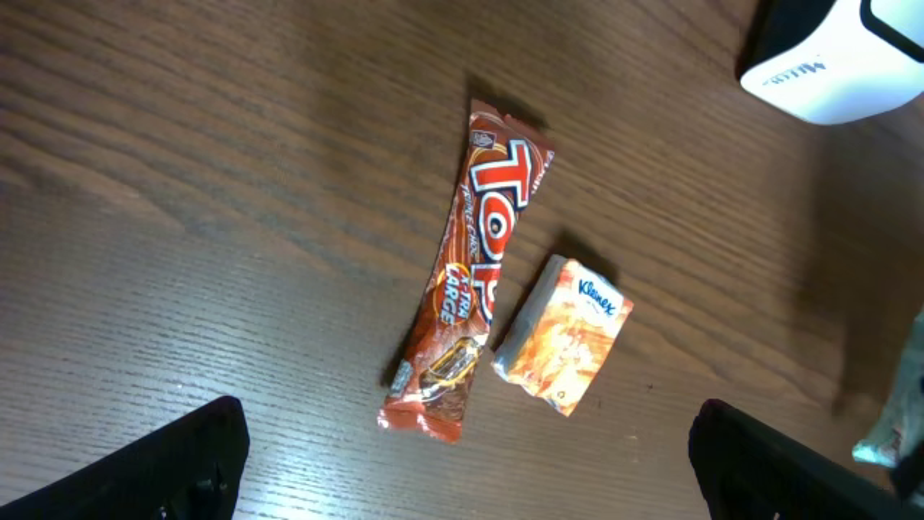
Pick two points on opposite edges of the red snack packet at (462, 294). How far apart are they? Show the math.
Actual span: about 16.9 cm
Edge pixels: (422, 430), (515, 120)
Apparent span = sqrt((515 - 422)^2 + (430 - 120)^2) = 324 px
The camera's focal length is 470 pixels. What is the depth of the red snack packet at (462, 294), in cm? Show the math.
Distance = focal length * actual span / apparent span = 470 * 16.9 / 324 = 24.5 cm
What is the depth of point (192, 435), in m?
0.08
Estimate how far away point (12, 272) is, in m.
0.20
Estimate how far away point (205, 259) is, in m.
0.22
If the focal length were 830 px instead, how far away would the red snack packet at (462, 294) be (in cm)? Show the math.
Distance = focal length * actual span / apparent span = 830 * 16.9 / 324 = 43.3 cm
